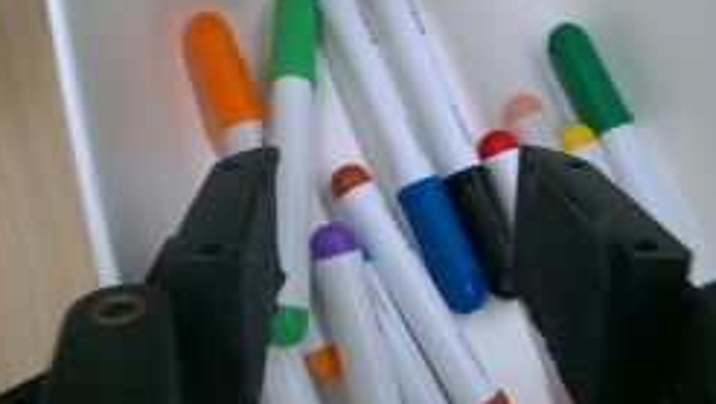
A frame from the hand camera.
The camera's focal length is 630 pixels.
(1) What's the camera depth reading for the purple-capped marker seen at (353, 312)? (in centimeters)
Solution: 20.3
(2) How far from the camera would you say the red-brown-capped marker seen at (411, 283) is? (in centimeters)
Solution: 21.2
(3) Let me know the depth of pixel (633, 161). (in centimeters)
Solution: 23.0
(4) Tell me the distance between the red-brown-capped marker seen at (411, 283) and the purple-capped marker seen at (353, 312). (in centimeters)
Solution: 2.3
